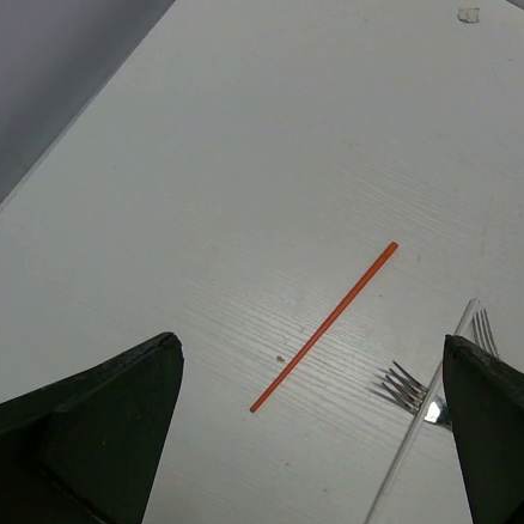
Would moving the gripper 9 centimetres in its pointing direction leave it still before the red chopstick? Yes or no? yes
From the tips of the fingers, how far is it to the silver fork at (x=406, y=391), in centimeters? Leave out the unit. 25.3
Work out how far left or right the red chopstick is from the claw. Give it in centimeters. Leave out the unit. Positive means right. 6.0
